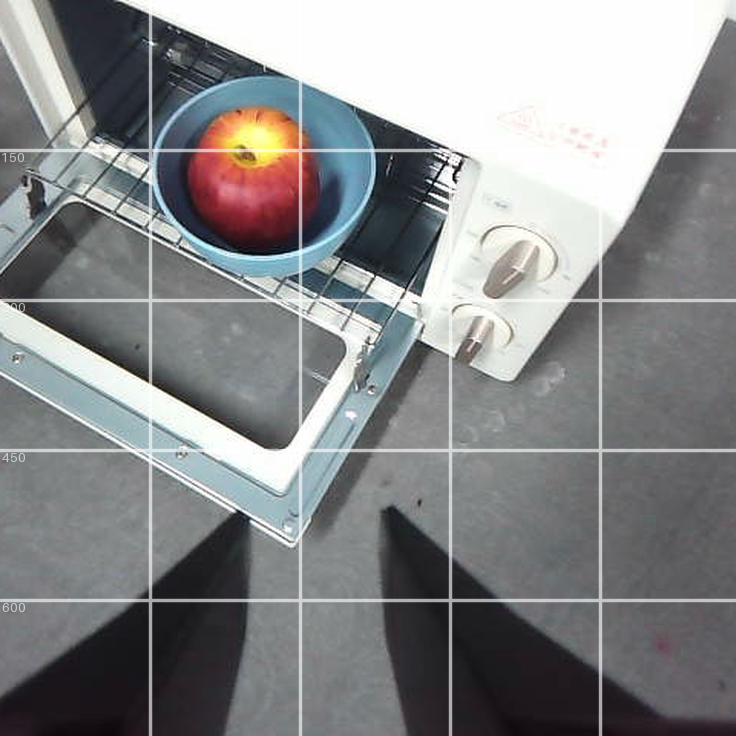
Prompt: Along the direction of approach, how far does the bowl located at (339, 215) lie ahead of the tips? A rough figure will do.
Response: 11in.

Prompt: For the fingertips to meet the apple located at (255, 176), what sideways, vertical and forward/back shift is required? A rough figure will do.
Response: 1in left, 1in up, 11in forward.

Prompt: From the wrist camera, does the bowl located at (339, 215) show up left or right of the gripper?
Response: Right.

